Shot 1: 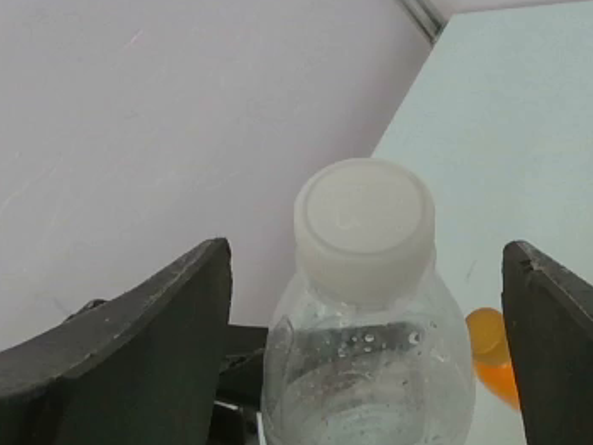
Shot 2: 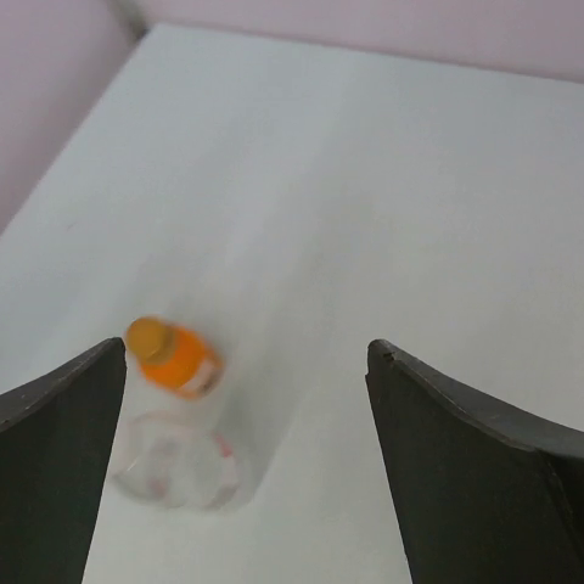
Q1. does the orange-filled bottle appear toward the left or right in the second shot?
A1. Left

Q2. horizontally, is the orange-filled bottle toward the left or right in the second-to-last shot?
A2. Right

